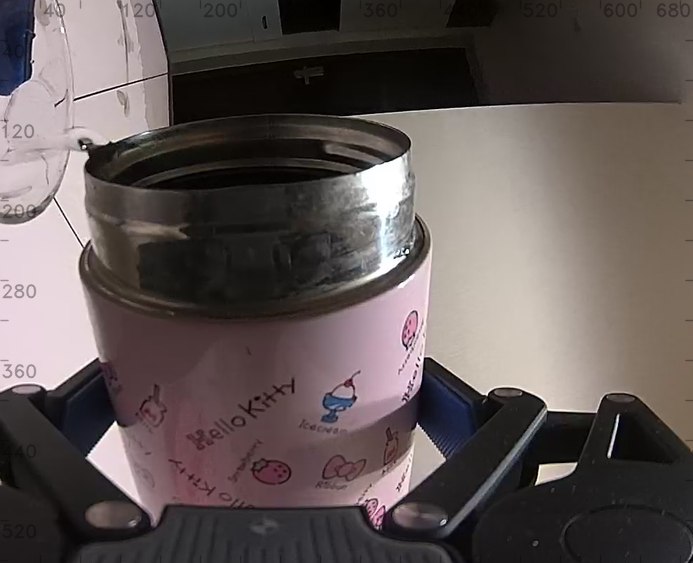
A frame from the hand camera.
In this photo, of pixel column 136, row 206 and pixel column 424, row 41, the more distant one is pixel column 424, row 41.
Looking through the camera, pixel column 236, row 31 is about 2.7 metres away.
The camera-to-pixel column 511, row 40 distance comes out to 2.7 metres.
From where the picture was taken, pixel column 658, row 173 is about 1.5 metres away.
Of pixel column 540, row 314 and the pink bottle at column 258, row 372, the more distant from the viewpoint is pixel column 540, row 314.
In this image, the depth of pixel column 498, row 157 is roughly 1.5 metres.
